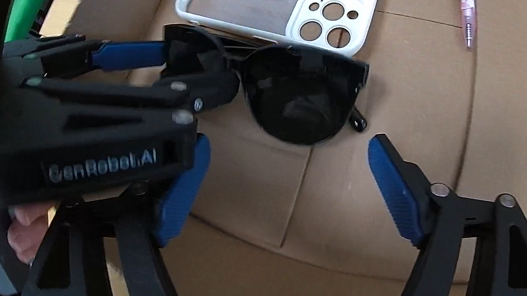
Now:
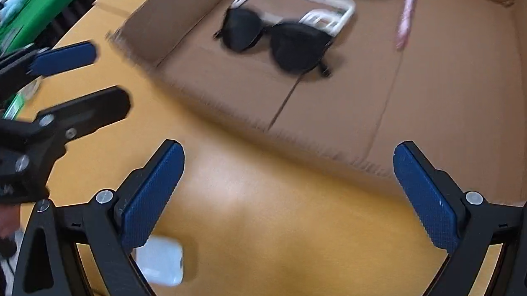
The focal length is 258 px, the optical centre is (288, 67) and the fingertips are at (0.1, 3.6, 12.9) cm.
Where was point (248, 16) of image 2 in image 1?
[199, 45]
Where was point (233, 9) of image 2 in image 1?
[174, 26]
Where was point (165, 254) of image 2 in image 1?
out of view
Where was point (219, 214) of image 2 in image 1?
out of view
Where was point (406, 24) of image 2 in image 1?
out of view
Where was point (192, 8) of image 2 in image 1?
[121, 26]
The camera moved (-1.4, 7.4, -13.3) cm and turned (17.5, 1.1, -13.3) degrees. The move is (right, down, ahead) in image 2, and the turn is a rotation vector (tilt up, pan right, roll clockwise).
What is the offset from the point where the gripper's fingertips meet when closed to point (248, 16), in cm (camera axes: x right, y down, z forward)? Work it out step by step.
In image 1: (199, 45)
Lens distortion: small
Without the rotation = (199, 45) rotated by (-17.5, -1.1, 13.3) degrees = (191, 103)
Shift in y = 103 − 16 = 87 px
Pixels from centre = 103 − 67 = 36 px
Depth = (focal length × move down − pixels from centre × move ahead) / shift = (258 × 7.4 − 36 × (-13.3)) / 87 = (1909.2 − (-478.8)) / 87 = 2388 / 87 = 27.4 cm
Right of the camera ≈ -4.4 cm
Down from the camera ≈ -5.6 cm
From the fingertips = (right, down, depth) − fingertips = (-4.4, -5.6, 27.4) − (0.1, 3.6, 12.9) = (-4.5, -9.2, 14.5) cm
Between the fingers? no
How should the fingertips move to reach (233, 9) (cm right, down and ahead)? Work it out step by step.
In image 1: (174, 26)
Lens distortion: small
Without the rotation = (174, 26) rotated by (-17.5, -1.1, 13.3) degrees = (173, 79)
Shift in y = 79 − 9 = 70 px
Pixels from centre = 79 − 67 = 12 px
Depth = (focal length × move down − pixels from centre × move ahead) / shift = (258 × 7.4 − 12 × (-13.3)) / 70 = (1909.2 − (-159.6)) / 70 = 2068.8 / 70 = 29.6 cm
Right of the camera ≈ -6.5 cm
Down from the camera ≈ -6.9 cm
From the fingertips = (right, down, depth) − fingertips = (-6.5, -6.9, 29.6) − (0.1, 3.6, 12.9) = (-6.6, -10.5, 16.7) cm
Between the fingers? no
